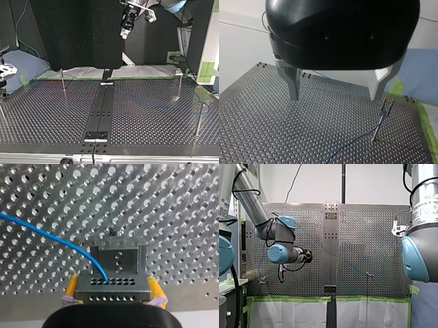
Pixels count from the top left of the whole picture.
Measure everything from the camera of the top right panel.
Query: Between the surface at column 315, row 145 and the surface at column 287, row 115, which is further from where the shot was taken?
Result: surface at column 287, row 115
Query: Determine whether the surface at column 410, row 138 is positioned farther from the camera than the surface at column 224, row 12.
Result: No.
Query: Under 38 cm from the camera, the surface at column 240, row 119?
Result: No.
Query: Work out whether the surface at column 373, row 143 or the surface at column 428, row 42 is the more distant one.
Result: surface at column 428, row 42
Query: Work out how far the surface at column 240, row 119 is from the surface at column 373, row 143. (in centimeters) Just the number.
Result: 45.4
Query: Give the 3D distance separating the surface at column 287, row 115 and the surface at column 410, row 138. (in centimeters) Just the number.
Result: 45.5
